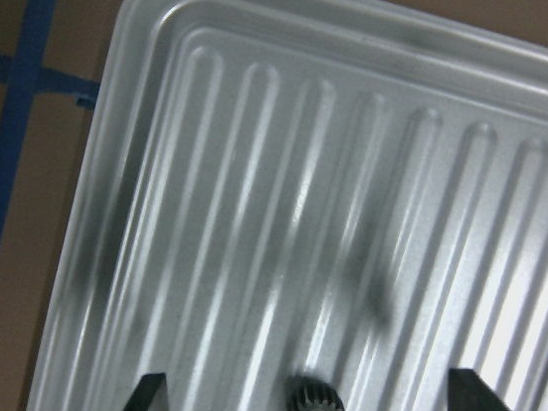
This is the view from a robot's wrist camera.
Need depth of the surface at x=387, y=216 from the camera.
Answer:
0.167 m
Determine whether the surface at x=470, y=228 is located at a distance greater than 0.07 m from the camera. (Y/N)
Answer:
Y
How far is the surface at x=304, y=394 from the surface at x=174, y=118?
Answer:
0.110 m
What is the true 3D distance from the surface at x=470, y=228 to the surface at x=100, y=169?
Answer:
0.134 m
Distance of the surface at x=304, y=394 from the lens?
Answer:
0.167 m
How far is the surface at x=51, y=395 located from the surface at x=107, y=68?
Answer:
0.121 m
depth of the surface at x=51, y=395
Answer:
0.170 m
